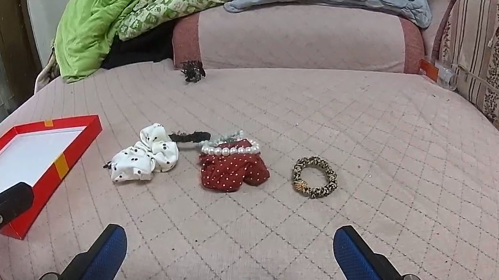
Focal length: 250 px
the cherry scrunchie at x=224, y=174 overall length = 2.9 inches.
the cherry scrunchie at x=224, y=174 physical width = 1.6 inches.
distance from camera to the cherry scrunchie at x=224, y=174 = 10.5 inches.
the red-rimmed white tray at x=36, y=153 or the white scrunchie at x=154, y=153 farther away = The red-rimmed white tray.
